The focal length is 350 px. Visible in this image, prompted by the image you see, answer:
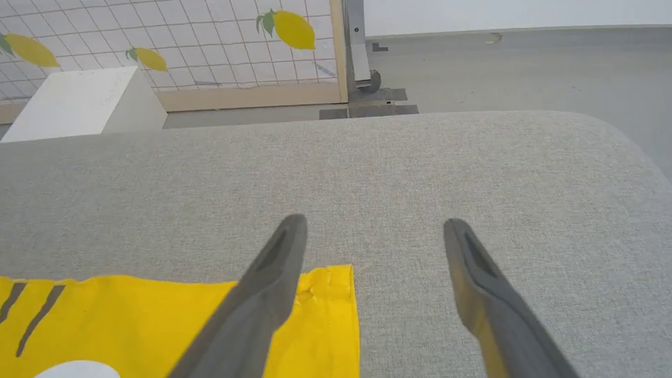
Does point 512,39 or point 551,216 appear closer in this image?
point 551,216

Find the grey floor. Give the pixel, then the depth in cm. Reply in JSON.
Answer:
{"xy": [616, 74], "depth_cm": 89.5}

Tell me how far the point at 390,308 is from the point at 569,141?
0.825ft

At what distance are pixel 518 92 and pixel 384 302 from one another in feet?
2.753

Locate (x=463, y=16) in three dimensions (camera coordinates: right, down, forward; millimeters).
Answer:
(348, -470, 926)

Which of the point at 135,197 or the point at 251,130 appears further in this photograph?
the point at 251,130

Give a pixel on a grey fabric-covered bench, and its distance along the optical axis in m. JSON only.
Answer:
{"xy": [546, 223], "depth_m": 0.270}

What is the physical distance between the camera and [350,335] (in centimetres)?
22.5

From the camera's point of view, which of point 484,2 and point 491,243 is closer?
point 491,243

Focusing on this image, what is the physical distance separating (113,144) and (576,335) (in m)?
0.445

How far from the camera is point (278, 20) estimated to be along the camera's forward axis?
74.4 centimetres

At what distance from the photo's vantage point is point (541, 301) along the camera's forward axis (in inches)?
9.17

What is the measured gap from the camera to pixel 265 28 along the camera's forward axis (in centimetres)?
75.8

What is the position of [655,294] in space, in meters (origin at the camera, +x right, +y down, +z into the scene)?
(0.235, 0.078, 0.234)

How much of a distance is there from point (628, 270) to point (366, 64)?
0.752 metres

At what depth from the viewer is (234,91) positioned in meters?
0.893

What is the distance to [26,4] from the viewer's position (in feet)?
2.362

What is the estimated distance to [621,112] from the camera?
0.813 m

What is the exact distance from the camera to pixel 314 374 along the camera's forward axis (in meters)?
0.212
